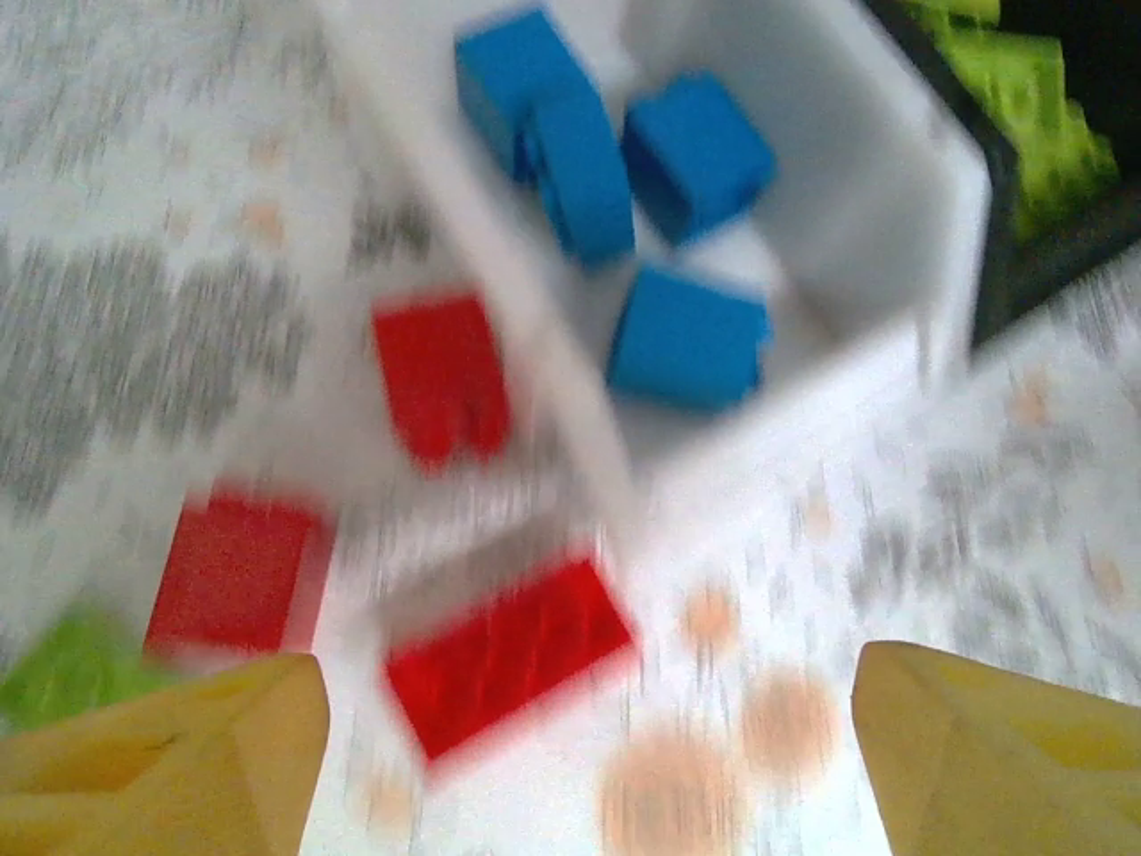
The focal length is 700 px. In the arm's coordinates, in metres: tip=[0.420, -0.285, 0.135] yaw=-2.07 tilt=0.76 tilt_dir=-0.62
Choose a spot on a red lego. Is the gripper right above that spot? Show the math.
Red lego: at (441, 366)
Where the gripper would land: (546, 665)
Offset right in the image ≈ -0.030 m
Offset up in the image ≈ 0.077 m
Image right, in the arm's axes = (cos(yaw), sin(yaw)) = (cos(-2.07), sin(-2.07)) = (-0.479, -0.878)
Image up, in the arm's axes = (-sin(yaw), cos(yaw)) = (0.878, -0.479)
Move = offset right * image right + offset up * image up = -0.030 * (-0.479, -0.878) + 0.077 * (0.878, -0.479) = (0.082, -0.011) m
Target = tip + move = (0.420, -0.285) + (0.082, -0.011) = (0.502, -0.296) m
Length of the move = sqrt(0.082^2 + (-0.011)^2) = 0.083 m
Lined up (within 0.02 m)? 0.083 >= 0.02, so no
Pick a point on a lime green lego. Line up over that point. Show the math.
Lime green lego: at (84, 667)
Where the gripper would land: (546, 665)
Offset right in the image ≈ -0.119 m
Offset up in the image ≈ 0.000 m
Image right, in the arm's axes = (cos(yaw), sin(yaw)) = (cos(-2.07), sin(-2.07)) = (-0.479, -0.878)
Image up, in the arm's axes = (-sin(yaw), cos(yaw)) = (0.878, -0.479)
Move = offset right * image right + offset up * image up = -0.119 * (-0.479, -0.878) + 0.000 * (0.878, -0.479) = (0.057, 0.104) m
Target = tip + move = (0.420, -0.285) + (0.057, 0.104) = (0.477, -0.181) m
Length of the move = sqrt(0.057^2 + 0.104^2) = 0.119 m
Lined up before the move (within 0.02 m)? 0.119 >= 0.02, so no
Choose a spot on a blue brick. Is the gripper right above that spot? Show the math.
Blue brick: at (699, 164)
Where the gripper would land: (546, 665)
Offset right in the image ≈ 0.043 m
Offset up in the image ≈ 0.142 m
Image right, in the arm's axes = (cos(yaw), sin(yaw)) = (cos(-2.07), sin(-2.07)) = (-0.479, -0.878)
Image up, in the arm's axes = (-sin(yaw), cos(yaw)) = (0.878, -0.479)
Move = offset right * image right + offset up * image up = 0.043 * (-0.479, -0.878) + 0.142 * (0.878, -0.479) = (0.104, -0.106) m
Target = tip + move = (0.420, -0.285) + (0.104, -0.106) = (0.524, -0.391) m
Length of the move = sqrt(0.104^2 + (-0.106)^2) = 0.148 m
Lined up (within 0.02 m)? 0.148 >= 0.02, so no
